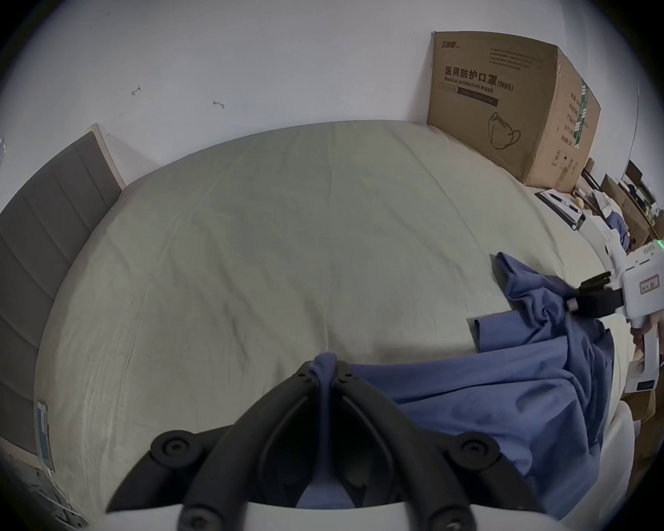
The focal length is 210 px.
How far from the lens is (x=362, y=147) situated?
0.50 meters

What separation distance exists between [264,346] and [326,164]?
39.5 cm

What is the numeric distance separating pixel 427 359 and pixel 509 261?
0.621 ft

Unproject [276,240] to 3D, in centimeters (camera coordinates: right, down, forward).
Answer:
(-7.5, -3.4, 27.7)

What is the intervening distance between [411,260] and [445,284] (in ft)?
0.17

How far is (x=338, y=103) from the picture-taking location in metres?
0.71

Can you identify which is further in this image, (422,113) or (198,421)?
(422,113)

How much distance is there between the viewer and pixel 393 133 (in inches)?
24.20

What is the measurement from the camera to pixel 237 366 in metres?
0.17

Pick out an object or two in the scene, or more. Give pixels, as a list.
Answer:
- shirt (453,396)
- grey headboard (36,235)

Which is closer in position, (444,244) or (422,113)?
(444,244)

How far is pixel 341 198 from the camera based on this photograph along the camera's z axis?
33.8 centimetres

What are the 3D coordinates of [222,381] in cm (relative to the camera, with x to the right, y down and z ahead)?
(-10.2, 10.8, 16.0)

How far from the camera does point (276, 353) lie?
18.0 centimetres

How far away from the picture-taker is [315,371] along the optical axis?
96mm

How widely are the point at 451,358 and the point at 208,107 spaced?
1.01 m

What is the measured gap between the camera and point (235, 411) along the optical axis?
5.63 inches
